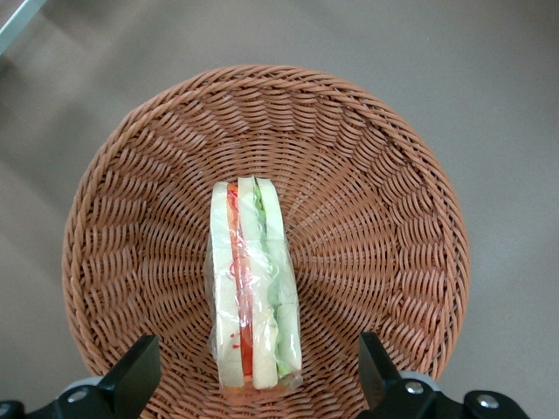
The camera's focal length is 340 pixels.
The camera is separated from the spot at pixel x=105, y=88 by 30.0 cm.
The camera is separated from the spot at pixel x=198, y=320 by 28.6 cm.
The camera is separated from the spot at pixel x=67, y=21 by 30.0 cm.
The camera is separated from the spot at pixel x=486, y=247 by 29.1 cm.
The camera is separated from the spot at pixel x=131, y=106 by 29.9 cm.
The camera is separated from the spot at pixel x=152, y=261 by 28.9 cm.
